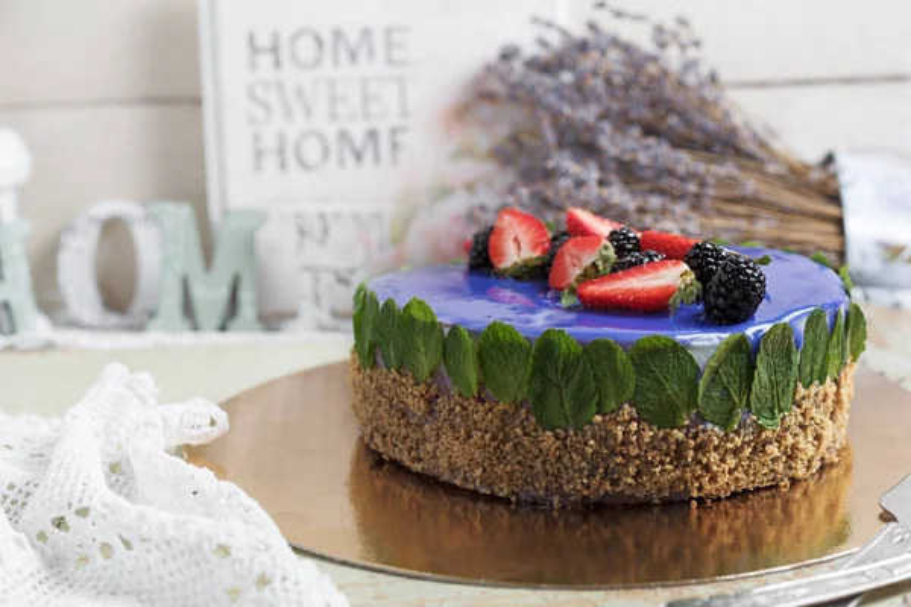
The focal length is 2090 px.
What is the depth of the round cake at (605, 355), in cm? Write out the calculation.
Opposite edges: (353, 348), (864, 348)
Actual span ≈ 19.8 cm
Apparent span = 864 - 353 = 511 px
Depth = focal length * actual span / apparent span = 2090 * 19.8 / 511 = 81.0 cm
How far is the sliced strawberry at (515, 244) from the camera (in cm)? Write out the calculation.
Opposite edges: (511, 207), (511, 272)
Actual span ≈ 2.8 cm
Apparent span = 272 - 207 = 65 px
Depth = focal length * actual span / apparent span = 2090 * 2.8 / 65 = 90.0 cm
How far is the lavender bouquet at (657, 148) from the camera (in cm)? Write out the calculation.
Opposite edges: (492, 148), (841, 200)
Actual span ≈ 19.0 cm
Apparent span = sqrt((841 - 492)^2 + (200 - 148)^2) = 353 px
Depth = focal length * actual span / apparent span = 2090 * 19.0 / 353 = 112.5 cm
